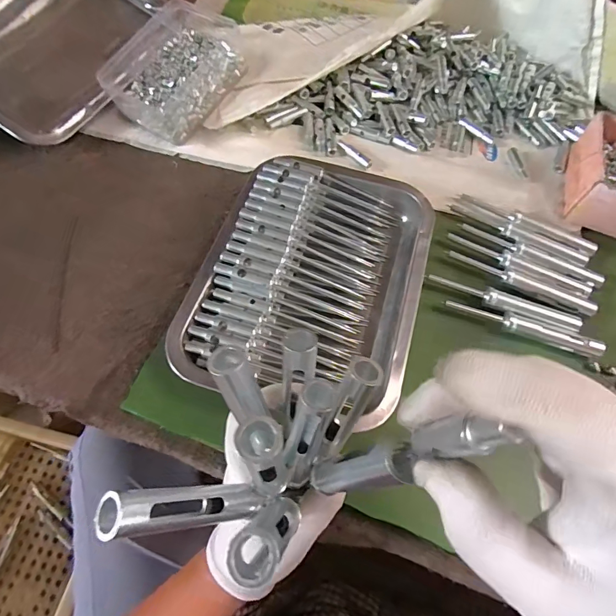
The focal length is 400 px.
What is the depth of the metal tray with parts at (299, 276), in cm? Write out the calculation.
Endpoints: (282, 156), (214, 391)
Real size ~ 22.7 cm
Apparent size = sqrt((282 - 214)**2 + (391 - 156)**2) = 245 px
Depth = focal length * real size / apparent size = 400 * 22.7 / 245 = 37.1 cm
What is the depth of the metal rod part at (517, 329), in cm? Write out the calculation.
Endpoints: (444, 303), (604, 353)
Real size ~ 15.6 cm
Apparent size = sqrt((604 - 444)**2 + (353 - 303)**2) = 168 px
Depth = focal length * real size / apparent size = 400 * 15.6 / 168 = 37.1 cm
